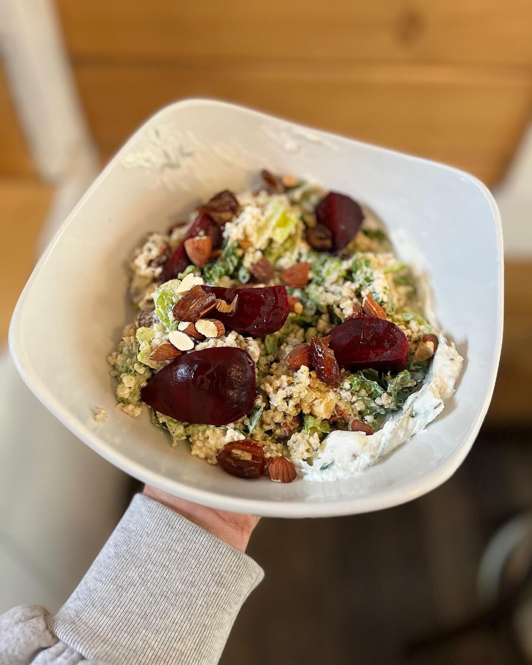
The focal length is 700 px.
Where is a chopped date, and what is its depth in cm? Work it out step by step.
Pixel: (324, 362)
Endpoints: (316, 337), (334, 387)
Size in pixels = sqrt((334 - 316)**2 + (387 - 337)**2) = 53 px
Real size ~ 2.4 cm
Depth = focal length * real size / size in pixels = 700 * 2.4 / 53 = 31.7 cm
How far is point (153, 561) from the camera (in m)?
0.327
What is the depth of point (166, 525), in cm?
33.7
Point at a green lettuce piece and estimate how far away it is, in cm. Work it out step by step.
Pixel: (166, 302)
Endpoints: (167, 281), (168, 329)
Size in pixels = sqrt((168 - 167)**2 + (329 - 281)**2) = 48 px
Real size ~ 2.2 cm
Depth = focal length * real size / size in pixels = 700 * 2.2 / 48 = 32.1 cm
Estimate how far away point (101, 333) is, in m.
0.330
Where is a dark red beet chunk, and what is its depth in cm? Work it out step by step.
Pixel: (205, 386)
Endpoints: (141, 397), (254, 378)
Size in pixels = sqrt((254 - 141)**2 + (397 - 378)**2) = 115 px
Real size ~ 4.9 cm
Depth = focal length * real size / size in pixels = 700 * 4.9 / 115 = 29.8 cm
